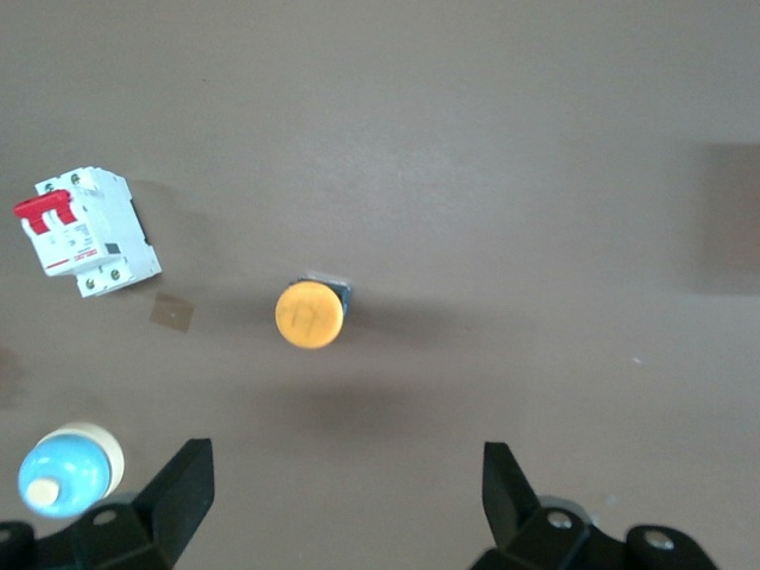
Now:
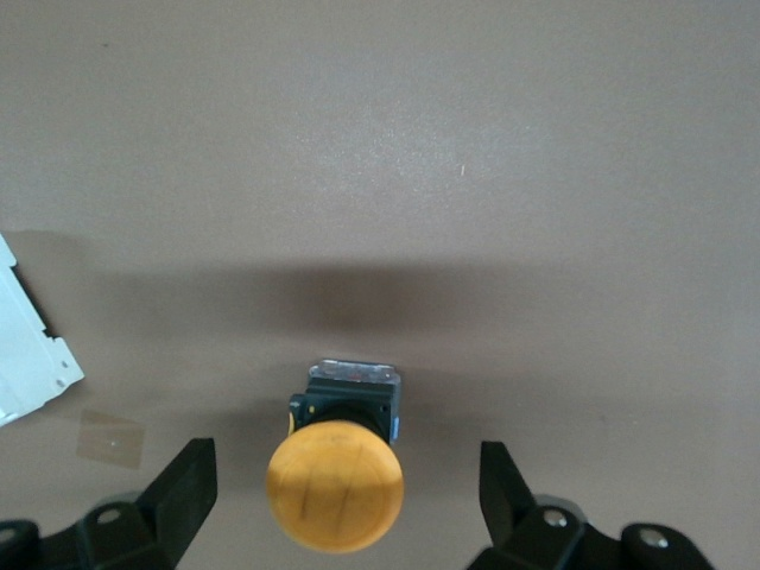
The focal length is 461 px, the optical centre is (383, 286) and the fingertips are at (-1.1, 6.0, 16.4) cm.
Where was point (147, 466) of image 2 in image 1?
[193, 332]
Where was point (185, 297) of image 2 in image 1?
[230, 230]
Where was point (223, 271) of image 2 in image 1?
[255, 217]
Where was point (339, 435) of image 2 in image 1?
[314, 288]
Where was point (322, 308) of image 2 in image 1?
[311, 245]
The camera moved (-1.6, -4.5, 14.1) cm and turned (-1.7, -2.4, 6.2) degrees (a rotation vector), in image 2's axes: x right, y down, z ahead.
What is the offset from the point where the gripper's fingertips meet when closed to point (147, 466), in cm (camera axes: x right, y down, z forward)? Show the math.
In image 1: (193, 332)
Lens distortion: small
Corrected for the turn = (193, 332) rotated by (1.7, 2.4, -6.2) degrees = (221, 336)
Shift in y = 336 - 466 = -130 px
Pixels from centre = 336 - 286 = 50 px
Depth = (focal length · move down - pixels from centre · move ahead) / shift = (461 · (-4.5) - 50 · 14.1) / (-130) = (-2074.5 - 705) / (-130) = -2779.5 / (-130) = 21.4 cm
Right of the camera = (x - centre x) · depth / focal length = (147 - 383) · 21.4 / 461 = -11.0 cm
Down from the camera = (y - centre y) · depth / focal length = (466 - 286) · 21.4 / 461 = 8.4 cm
Offset = (right, down, depth) - fingertips = (-11.0, 8.4, 21.4) - (-1.1, 6.0, 16.4) = (-9.9, 2.4, 5.0) cm
Between the fingers? no
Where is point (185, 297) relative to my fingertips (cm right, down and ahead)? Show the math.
In image 1: (230, 230)
Lens distortion: small
Corrected for the turn = (230, 230) rotated by (1.7, 2.4, -6.2) degrees = (245, 233)
Shift in y = 233 - 297 = -64 px
Pixels from centre = 233 - 286 = -53 px
Depth = (focal length · move down - pixels from centre · move ahead) / shift = (461 · (-4.5) - (-53) · 14.1) / (-64) = (-2074.5 - (-747.3)) / (-64) = -1327.2 / (-64) = 20.7 cm
Right of the camera = (x - centre x) · depth / focal length = (185 - 383) · 20.7 / 461 = -8.9 cm
Down from the camera = (y - centre y) · depth / focal length = (297 - 286) · 20.7 / 461 = 0.5 cm
Offset = (right, down, depth) - fingertips = (-8.9, 0.5, 20.7) - (-1.1, 6.0, 16.4) = (-7.8, -5.5, 4.3) cm
Between the fingers? no
